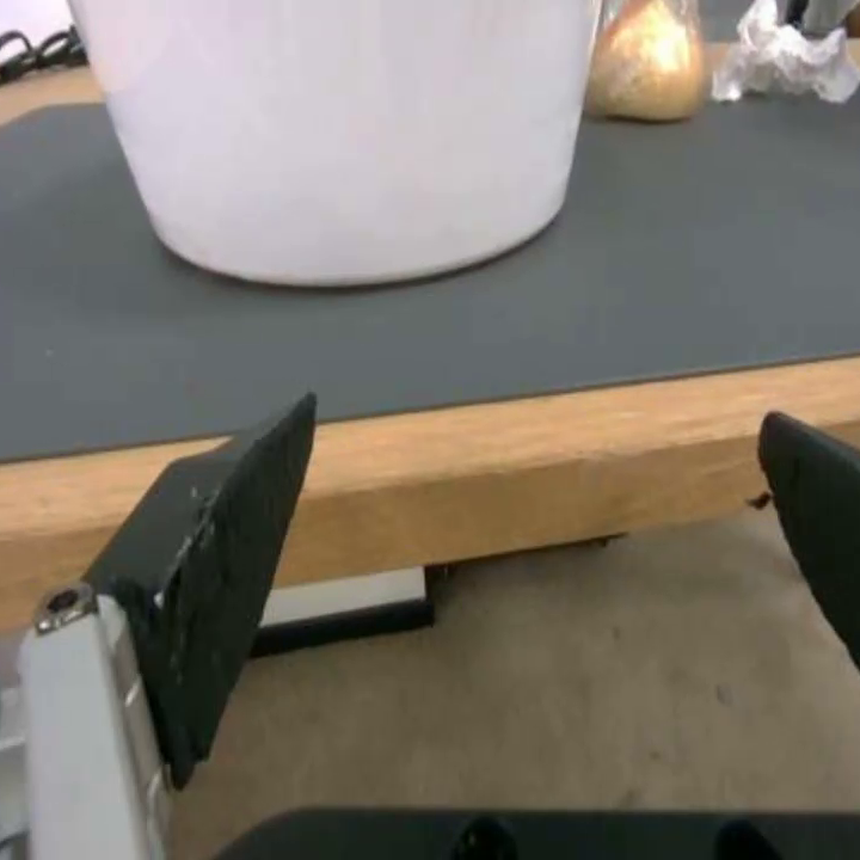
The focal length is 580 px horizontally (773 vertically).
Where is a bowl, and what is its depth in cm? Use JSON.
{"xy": [349, 130], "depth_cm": 17.7}
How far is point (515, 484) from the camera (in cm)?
14.8
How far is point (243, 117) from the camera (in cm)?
17.4
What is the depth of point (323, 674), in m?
1.037
